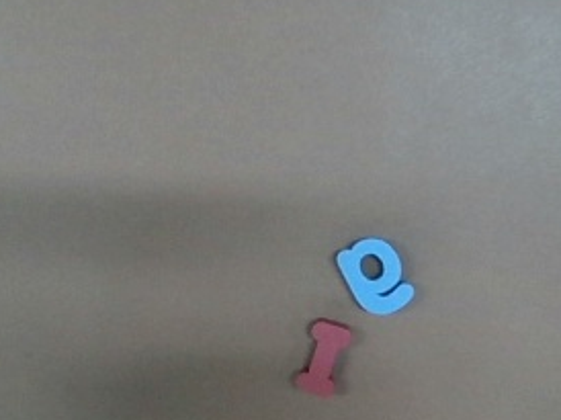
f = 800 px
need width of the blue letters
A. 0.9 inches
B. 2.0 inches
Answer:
A.
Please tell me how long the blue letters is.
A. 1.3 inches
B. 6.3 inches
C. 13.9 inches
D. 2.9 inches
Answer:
A.
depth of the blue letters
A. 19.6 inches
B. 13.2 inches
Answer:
B.
